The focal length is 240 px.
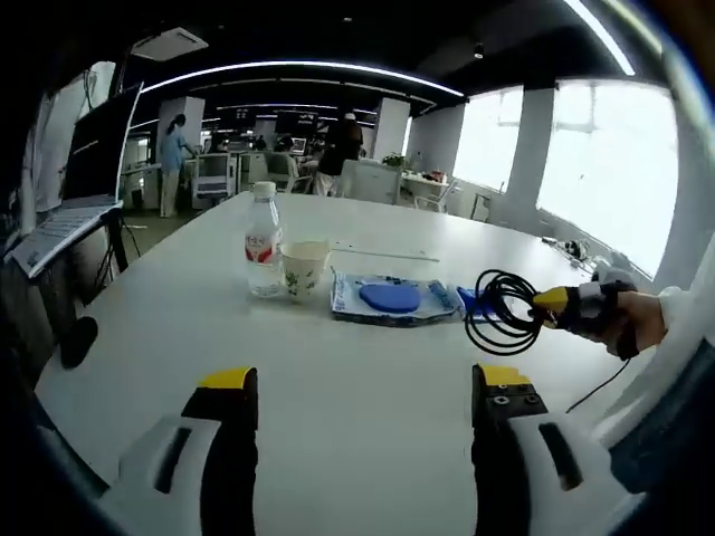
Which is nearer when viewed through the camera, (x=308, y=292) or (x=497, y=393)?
(x=497, y=393)

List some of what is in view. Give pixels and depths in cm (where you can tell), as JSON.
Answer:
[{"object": "white table", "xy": [369, 436], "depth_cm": 18.6}, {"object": "stand", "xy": [117, 240]}, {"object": "coiled black cable", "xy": [503, 313]}, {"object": "blue pouch", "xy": [391, 299], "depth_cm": 38.8}, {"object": "water bottle", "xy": [263, 237]}, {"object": "paper cup", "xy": [304, 268], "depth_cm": 32.5}]

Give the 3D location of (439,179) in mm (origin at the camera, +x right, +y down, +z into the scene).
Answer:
(1235, -1416, 3561)

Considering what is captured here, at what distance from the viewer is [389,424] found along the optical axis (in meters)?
0.20

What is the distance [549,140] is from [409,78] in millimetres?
2803

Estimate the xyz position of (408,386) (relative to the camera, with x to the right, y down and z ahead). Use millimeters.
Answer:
(52, 143, 248)

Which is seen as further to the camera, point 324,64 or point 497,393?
point 324,64

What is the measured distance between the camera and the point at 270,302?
0.35 m

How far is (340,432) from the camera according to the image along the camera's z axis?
18.5 centimetres

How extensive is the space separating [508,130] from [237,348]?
3921 mm

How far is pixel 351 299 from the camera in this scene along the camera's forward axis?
37.8 centimetres

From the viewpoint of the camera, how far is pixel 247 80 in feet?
11.81

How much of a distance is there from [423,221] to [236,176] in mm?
3108

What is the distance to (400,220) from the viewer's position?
2.938 ft

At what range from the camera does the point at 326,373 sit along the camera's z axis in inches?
9.84

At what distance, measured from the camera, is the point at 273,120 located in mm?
4770

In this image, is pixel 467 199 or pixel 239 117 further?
pixel 467 199

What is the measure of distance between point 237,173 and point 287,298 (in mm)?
3492
